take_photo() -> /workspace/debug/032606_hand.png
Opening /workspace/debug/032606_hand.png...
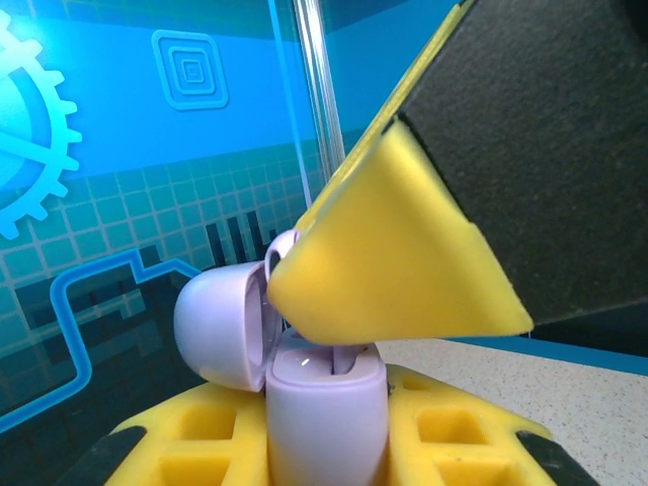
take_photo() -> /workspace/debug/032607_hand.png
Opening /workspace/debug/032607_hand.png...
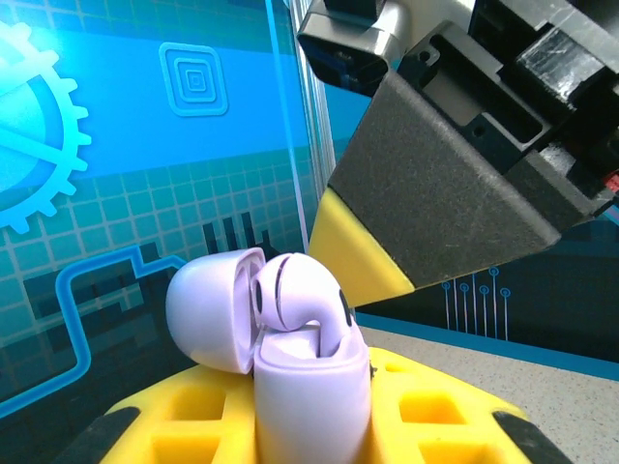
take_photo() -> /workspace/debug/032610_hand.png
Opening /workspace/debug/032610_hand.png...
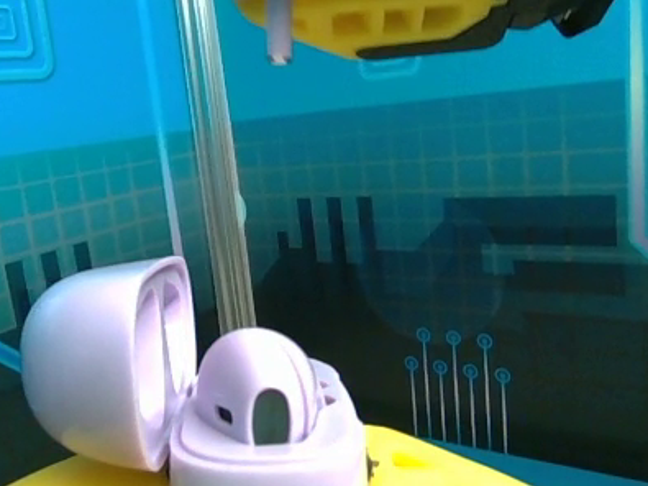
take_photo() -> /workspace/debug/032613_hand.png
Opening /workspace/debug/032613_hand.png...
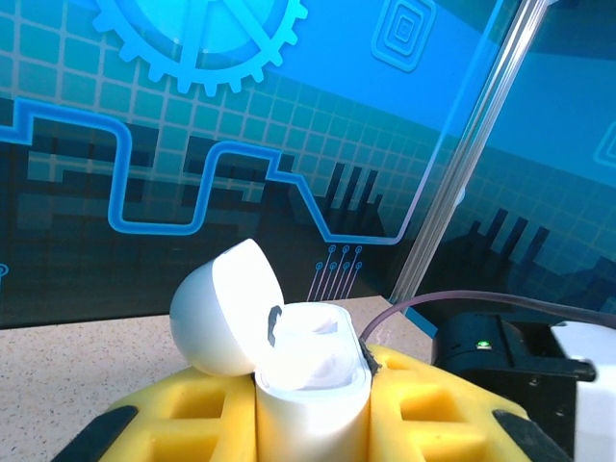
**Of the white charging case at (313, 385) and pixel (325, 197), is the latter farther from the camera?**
Yes

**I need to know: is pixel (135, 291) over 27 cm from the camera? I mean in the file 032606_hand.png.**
Yes

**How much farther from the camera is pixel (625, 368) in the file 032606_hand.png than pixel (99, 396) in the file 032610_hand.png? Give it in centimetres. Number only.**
50.6

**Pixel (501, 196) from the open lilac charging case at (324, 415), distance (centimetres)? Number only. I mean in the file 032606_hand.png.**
3.8

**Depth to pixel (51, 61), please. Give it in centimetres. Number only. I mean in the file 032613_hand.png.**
39.6

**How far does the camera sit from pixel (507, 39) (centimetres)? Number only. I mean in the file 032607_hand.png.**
9.5

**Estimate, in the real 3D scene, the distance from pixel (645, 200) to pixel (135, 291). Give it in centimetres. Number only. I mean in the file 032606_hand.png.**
59.5

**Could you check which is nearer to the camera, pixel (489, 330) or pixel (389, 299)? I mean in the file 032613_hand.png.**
pixel (489, 330)

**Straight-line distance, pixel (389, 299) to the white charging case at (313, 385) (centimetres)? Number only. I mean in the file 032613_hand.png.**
90.0

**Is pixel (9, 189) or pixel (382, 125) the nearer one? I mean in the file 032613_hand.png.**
pixel (9, 189)

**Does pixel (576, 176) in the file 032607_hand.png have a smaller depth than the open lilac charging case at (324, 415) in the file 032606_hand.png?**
No

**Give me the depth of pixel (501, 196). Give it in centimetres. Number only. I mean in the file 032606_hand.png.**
5.0

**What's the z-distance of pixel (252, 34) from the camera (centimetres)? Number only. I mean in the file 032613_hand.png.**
49.4

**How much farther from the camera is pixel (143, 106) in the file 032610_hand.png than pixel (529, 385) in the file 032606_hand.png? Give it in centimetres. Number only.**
20.8

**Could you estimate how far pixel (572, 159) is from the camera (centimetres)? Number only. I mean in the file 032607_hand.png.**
10.3

